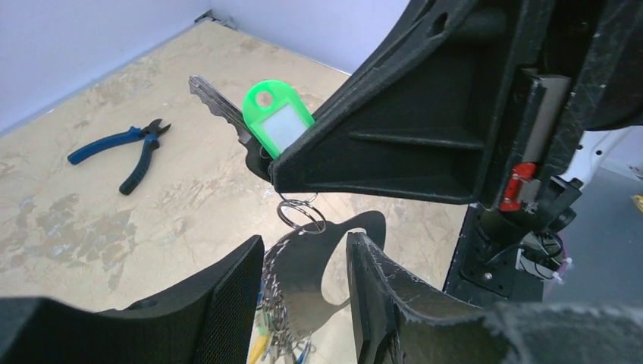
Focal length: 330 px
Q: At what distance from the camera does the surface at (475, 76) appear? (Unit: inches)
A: The camera is 4.5in from the surface at (475, 76).
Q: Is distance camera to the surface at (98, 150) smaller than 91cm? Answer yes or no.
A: Yes
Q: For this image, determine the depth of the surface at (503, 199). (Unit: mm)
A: About 120mm from the camera.
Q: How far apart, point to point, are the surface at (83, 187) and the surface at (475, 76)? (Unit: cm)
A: Best guess: 55.1cm.
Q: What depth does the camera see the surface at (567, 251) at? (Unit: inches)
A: About 19.3in from the camera.
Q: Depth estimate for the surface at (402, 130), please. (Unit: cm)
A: It's 12.5cm away.
